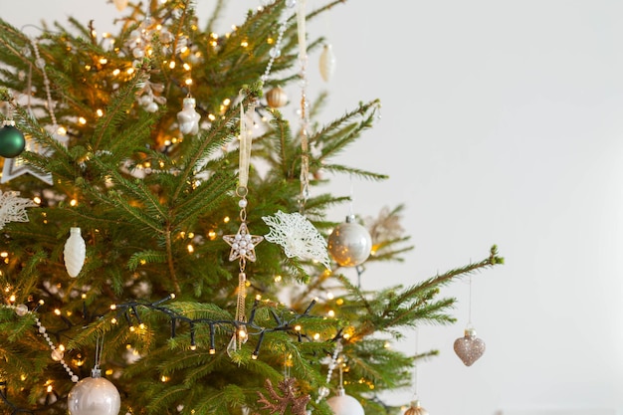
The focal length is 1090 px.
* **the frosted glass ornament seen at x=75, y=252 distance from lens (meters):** 1.4
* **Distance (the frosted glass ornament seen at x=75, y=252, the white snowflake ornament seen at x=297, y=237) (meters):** 0.3
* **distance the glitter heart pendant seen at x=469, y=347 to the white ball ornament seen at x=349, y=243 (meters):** 0.3
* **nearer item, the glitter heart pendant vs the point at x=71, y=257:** point at x=71, y=257
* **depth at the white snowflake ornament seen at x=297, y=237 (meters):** 1.6
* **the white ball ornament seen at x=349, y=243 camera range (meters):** 1.6
